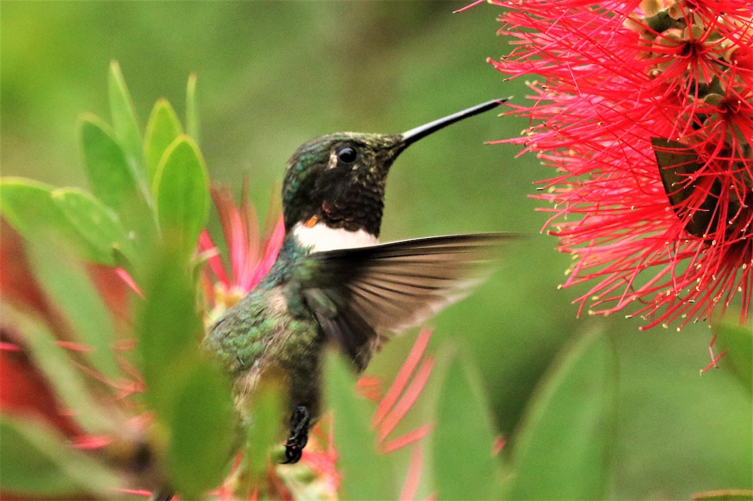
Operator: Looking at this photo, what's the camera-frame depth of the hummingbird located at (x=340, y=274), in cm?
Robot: 19.8cm
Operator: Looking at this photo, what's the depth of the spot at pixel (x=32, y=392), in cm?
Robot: 18.6cm
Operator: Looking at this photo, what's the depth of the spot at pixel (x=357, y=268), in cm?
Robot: 19.4cm
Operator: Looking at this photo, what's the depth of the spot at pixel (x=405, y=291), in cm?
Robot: 19.5cm
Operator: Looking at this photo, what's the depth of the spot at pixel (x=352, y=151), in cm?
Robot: 21.0cm
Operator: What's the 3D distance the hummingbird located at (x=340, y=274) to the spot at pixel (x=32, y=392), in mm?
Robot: 47mm
